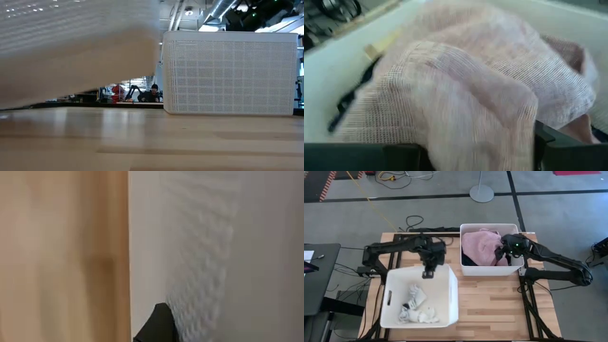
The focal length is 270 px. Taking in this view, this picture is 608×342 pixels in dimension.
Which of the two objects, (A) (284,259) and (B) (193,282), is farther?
(B) (193,282)

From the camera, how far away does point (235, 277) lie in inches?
2.43

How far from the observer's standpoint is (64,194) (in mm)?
283

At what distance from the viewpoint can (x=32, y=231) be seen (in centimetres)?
27.9

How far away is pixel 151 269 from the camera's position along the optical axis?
0.13m

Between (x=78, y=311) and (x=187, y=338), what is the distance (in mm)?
244

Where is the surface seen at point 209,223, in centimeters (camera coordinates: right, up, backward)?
(1.6, 0.9, -7.4)

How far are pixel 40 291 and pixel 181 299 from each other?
0.778ft

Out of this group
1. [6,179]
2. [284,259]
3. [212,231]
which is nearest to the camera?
[284,259]

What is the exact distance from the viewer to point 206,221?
0.249 ft

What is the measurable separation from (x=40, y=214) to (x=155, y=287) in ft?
0.66

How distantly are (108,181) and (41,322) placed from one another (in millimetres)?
172

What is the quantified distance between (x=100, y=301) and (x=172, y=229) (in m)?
0.22

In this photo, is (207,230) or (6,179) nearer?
(207,230)

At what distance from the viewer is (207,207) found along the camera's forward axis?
7.5 cm

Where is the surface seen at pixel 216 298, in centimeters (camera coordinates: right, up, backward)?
(1.7, -1.1, -6.9)

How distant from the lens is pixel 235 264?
0.06 meters

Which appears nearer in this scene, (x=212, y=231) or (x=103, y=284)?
(x=212, y=231)

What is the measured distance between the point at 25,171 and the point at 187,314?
10.07 inches

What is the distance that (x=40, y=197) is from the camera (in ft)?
0.91

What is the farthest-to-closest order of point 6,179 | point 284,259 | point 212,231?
point 6,179, point 212,231, point 284,259

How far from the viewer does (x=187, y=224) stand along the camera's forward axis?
88 mm

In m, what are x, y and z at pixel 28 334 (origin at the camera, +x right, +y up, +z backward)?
(-0.137, -0.086, -0.289)
